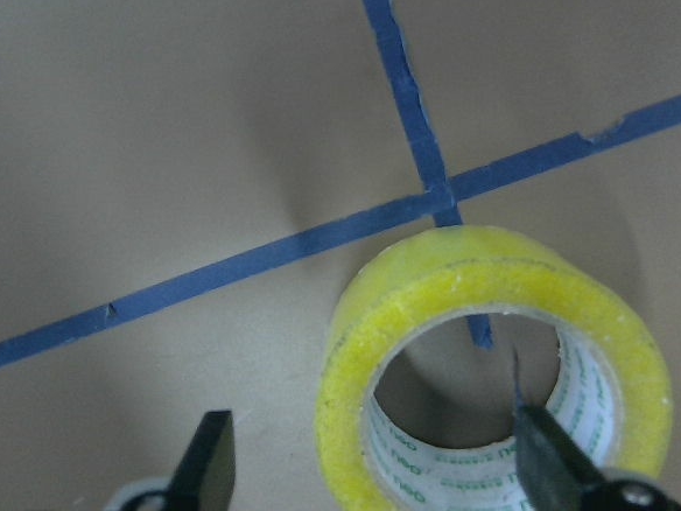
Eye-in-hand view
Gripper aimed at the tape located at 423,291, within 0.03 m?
no
